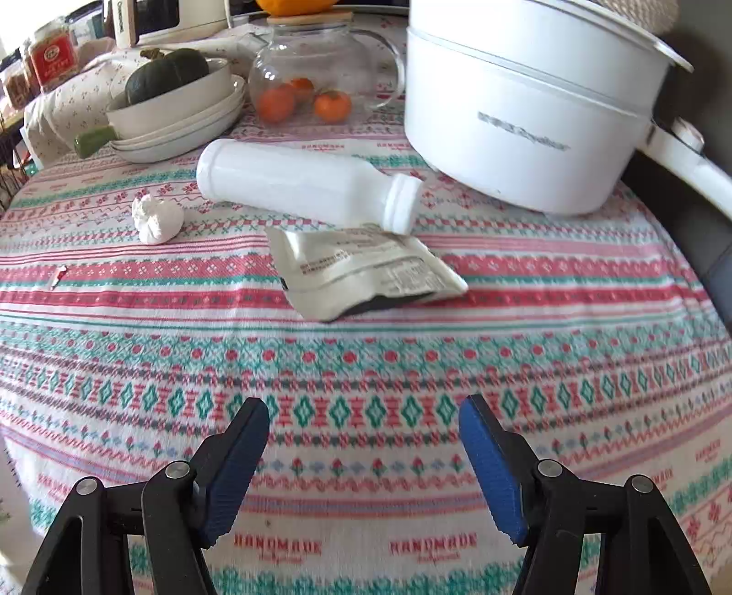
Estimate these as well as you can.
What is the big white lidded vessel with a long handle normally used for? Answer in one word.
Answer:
Cooking
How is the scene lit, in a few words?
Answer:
Fairly bright, soft light
Please report the distance between the lens and the white pot @ 526,115. Give it in centimeters.
Answer:
17.8 cm
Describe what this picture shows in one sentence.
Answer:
A two-fingered gripper reaches over a table covered with a patterned cloth, on which there are a white bottle lying on its side, a silvery packet, a crumpled white scrap, a white pot, a glass pitcher with orange-red fruit inside, and stacked bowls holding a dark green squash.
camera to the tablecloth @ 366,366 longer than camera to the spot at pixel 506,215?
Answer:
Nope
